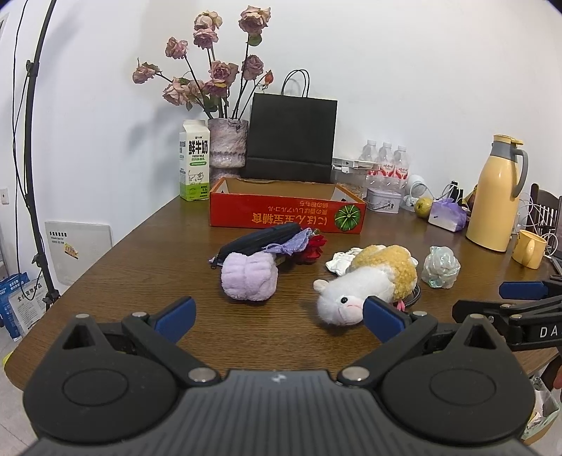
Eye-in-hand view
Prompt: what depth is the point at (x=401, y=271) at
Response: 24.9 cm

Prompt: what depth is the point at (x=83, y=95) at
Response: 71.5 cm

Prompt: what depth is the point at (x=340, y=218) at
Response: 54.4 cm

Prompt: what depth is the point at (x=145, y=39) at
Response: 67.0 cm

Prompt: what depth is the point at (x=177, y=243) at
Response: 43.8 cm

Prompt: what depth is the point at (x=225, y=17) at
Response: 66.9 cm

